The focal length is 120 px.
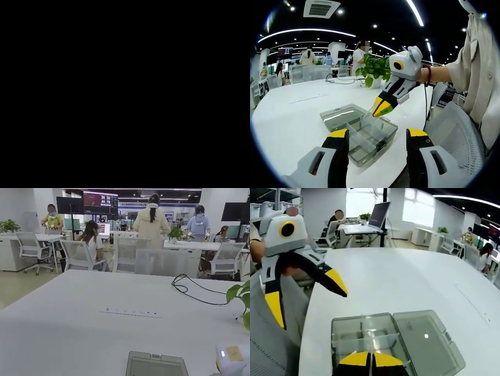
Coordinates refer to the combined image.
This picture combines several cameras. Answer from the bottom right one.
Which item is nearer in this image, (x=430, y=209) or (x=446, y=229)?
(x=446, y=229)

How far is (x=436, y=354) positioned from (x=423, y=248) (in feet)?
14.625

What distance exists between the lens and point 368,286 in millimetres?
383

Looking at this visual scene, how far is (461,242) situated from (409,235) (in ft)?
7.323

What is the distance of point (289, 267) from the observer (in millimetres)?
178

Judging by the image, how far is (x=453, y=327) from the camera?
9.95 inches

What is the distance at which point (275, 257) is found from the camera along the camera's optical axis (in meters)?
0.137

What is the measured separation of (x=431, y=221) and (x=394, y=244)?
2.392 m

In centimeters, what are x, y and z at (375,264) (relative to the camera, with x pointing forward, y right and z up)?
(54.3, 0.0, 8.3)

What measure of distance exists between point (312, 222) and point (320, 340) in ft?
15.980

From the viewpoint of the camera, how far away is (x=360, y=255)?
63.9 centimetres

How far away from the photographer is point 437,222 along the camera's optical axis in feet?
14.528

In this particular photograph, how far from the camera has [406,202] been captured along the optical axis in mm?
3997

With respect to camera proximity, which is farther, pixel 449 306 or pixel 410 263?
pixel 410 263

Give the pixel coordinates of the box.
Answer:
[362, 337]

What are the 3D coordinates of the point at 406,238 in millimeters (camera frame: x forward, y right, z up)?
(4745, 1335, 1908)

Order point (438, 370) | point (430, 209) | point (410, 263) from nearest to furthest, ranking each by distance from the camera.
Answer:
point (438, 370), point (410, 263), point (430, 209)

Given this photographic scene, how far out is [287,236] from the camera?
0.141 metres
